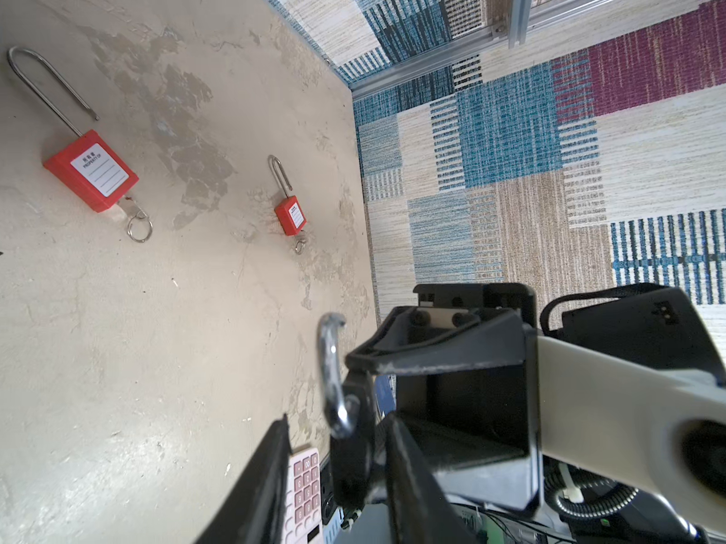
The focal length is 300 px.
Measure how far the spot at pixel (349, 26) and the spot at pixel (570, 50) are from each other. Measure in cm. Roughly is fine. 46 centimetres
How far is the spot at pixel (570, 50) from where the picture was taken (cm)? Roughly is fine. 65 centimetres
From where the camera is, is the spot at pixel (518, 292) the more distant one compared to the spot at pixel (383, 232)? no
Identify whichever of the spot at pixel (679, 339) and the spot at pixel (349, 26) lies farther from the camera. the spot at pixel (349, 26)
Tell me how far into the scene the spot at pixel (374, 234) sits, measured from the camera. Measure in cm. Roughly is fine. 86 centimetres
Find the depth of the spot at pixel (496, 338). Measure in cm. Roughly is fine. 13 centimetres
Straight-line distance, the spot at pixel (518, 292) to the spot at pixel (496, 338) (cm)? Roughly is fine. 4 centimetres
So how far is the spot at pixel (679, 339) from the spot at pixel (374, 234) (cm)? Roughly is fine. 71 centimetres
